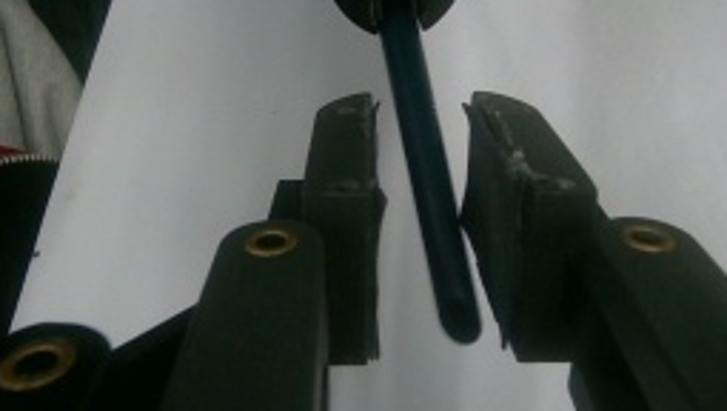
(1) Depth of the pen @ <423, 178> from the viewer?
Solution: 3.1 inches
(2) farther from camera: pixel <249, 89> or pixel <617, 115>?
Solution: pixel <249, 89>
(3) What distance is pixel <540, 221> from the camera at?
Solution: 2.9 inches
